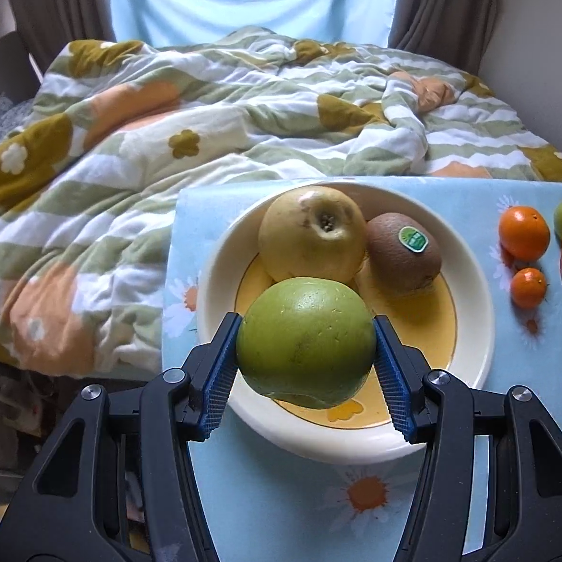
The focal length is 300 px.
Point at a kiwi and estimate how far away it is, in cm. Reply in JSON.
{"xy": [406, 264], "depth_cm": 18.9}
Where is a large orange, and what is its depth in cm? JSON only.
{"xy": [523, 230], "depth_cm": 21.8}
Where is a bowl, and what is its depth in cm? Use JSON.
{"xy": [380, 443], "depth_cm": 13.5}
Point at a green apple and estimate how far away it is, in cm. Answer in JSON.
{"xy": [305, 344], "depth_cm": 8.7}
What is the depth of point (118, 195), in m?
0.490
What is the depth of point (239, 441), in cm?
15.1
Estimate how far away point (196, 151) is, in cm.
54.3
